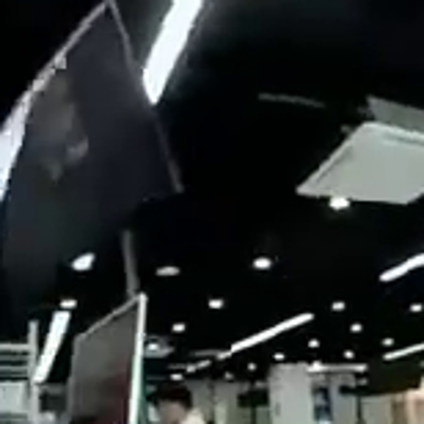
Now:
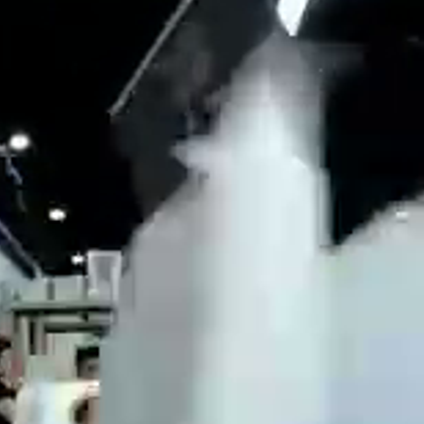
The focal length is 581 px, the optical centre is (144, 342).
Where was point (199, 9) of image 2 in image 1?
[69, 63]
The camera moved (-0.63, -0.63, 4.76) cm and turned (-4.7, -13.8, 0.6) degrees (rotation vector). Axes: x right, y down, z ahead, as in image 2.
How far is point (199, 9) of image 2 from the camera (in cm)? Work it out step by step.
Same point in image 1: (69, 63)
Lens distortion: too large to triangulate
Depth by eye ≈ 81.8 cm
